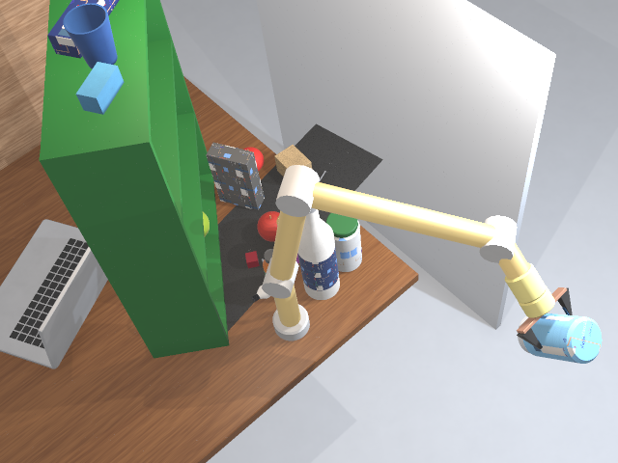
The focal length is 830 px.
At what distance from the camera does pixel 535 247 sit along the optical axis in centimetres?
255.8

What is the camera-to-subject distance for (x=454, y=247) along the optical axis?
2.29 metres

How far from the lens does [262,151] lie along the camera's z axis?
6.512ft

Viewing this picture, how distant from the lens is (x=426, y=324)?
2445mm

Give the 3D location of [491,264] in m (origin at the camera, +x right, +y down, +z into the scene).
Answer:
(0.484, 0.088, 2.186)

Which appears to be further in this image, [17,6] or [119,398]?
[17,6]

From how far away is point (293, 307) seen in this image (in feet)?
5.30

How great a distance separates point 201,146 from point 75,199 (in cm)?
64.0

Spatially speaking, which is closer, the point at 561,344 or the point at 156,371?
the point at 561,344

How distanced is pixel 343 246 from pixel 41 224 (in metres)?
0.73

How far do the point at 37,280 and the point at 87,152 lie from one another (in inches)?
29.44

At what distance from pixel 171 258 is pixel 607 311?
1.50 meters

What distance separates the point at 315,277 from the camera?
65.49 inches

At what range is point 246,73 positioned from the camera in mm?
3103

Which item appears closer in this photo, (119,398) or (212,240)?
(119,398)

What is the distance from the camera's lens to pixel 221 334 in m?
1.66

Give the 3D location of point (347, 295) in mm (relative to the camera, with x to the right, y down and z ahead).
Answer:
(80, 135, 1740)

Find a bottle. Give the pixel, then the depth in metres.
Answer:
(319, 258), 1.604 metres

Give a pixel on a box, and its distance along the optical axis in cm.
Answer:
(236, 176), 179.9 cm
